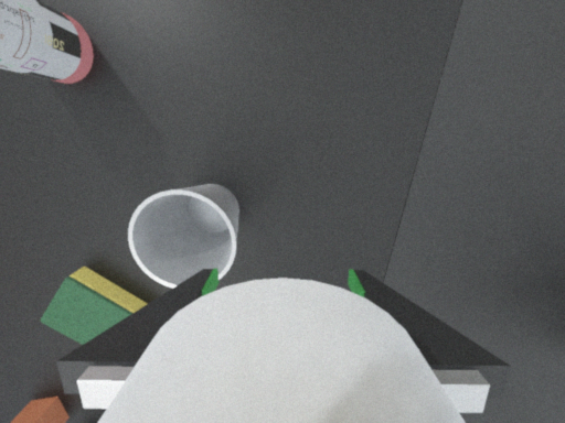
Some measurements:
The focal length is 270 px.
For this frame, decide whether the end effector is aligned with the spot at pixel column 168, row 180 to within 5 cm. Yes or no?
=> no
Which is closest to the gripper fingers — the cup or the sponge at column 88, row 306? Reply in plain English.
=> It's the cup.
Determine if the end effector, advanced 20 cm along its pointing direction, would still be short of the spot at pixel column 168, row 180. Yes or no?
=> no
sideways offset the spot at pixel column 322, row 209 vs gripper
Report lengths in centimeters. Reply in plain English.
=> My estimate is 4.2 cm right.
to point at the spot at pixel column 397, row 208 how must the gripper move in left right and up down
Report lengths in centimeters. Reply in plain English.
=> Shift it 12.2 cm right and 0.1 cm up.
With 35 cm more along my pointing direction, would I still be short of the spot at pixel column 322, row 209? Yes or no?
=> no
